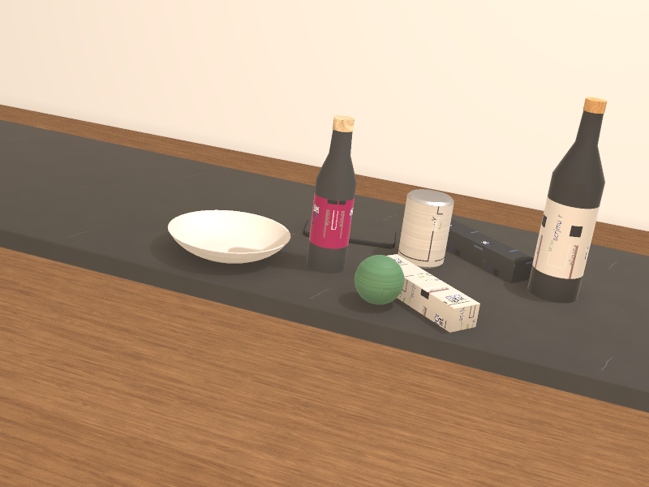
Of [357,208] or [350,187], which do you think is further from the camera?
[357,208]

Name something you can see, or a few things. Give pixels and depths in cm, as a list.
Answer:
- can [426, 227]: 134.1 cm
- box [436, 299]: 117.3 cm

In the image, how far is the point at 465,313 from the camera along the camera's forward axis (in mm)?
1162

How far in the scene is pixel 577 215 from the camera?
125.2 cm

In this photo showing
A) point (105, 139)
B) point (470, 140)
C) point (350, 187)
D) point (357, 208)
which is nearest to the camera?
point (350, 187)

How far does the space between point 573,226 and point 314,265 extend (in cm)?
38.3

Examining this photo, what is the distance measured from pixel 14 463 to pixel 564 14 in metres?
3.500

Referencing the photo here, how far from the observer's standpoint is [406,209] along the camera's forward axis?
4.457ft

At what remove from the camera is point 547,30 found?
14.797 feet

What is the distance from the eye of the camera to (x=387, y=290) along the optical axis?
1181mm

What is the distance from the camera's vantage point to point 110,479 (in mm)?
2172

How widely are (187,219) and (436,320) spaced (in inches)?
17.24

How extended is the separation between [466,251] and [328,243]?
264mm

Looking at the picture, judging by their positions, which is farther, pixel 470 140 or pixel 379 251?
pixel 470 140

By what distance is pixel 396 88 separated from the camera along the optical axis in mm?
4836

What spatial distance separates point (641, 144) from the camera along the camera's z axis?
179.01 inches

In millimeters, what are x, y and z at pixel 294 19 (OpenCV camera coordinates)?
(-171, -1259, 4886)

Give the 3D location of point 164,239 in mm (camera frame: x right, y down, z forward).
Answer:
(-251, -7, 1357)
